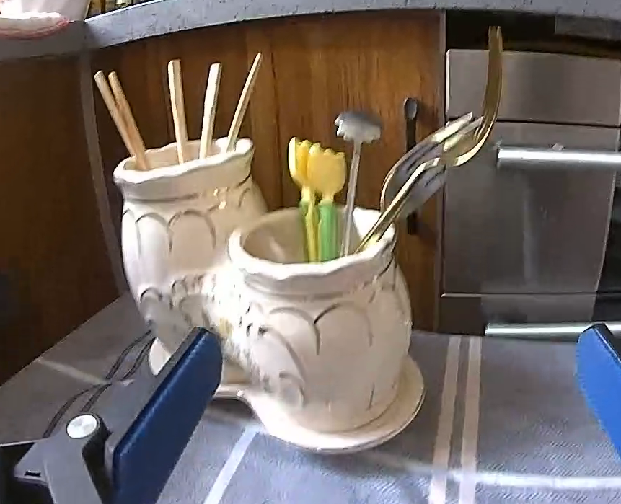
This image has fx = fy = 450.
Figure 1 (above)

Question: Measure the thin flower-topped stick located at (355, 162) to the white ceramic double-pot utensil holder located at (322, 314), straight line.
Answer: Around 9.8 cm, point to point.

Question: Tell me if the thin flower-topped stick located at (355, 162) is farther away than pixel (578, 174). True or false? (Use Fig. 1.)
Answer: false

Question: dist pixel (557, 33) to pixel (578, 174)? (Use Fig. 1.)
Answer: It comes to 18.4 cm.

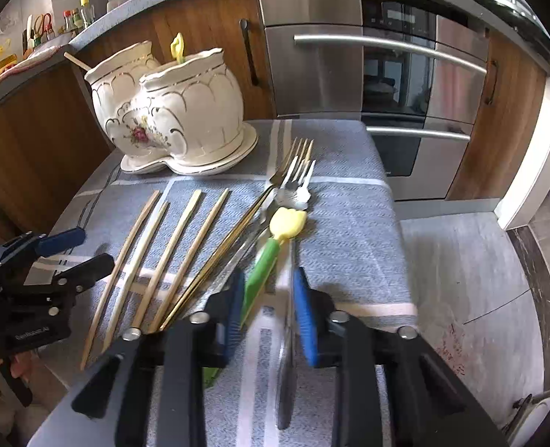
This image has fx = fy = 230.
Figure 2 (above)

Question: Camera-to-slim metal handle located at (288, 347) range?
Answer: Maybe 11.5 cm.

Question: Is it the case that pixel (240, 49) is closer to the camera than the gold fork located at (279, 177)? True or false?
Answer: false

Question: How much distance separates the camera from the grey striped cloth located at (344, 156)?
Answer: Around 21.9 cm.

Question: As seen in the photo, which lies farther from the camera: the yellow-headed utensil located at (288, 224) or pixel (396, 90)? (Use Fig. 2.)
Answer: Pixel (396, 90).

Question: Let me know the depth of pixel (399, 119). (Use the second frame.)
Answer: The depth is 46.9 cm.

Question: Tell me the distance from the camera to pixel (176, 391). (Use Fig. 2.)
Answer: The camera is 4.4 cm from pixel (176, 391).

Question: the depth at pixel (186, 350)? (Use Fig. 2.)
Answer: Roughly 6.0 cm from the viewpoint.

